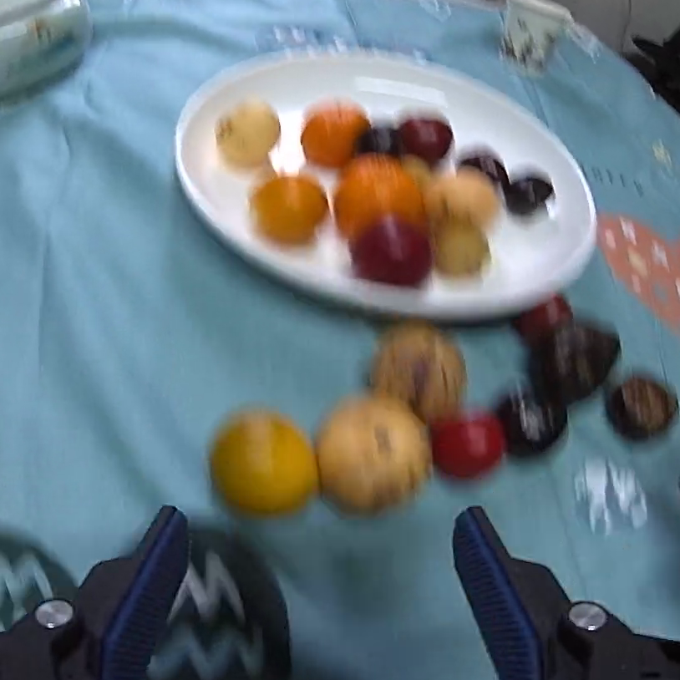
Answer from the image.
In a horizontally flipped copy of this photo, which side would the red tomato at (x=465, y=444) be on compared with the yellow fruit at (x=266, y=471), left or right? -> left
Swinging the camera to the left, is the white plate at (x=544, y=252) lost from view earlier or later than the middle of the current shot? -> earlier
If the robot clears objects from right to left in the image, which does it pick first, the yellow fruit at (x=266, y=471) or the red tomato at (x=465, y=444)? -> the red tomato
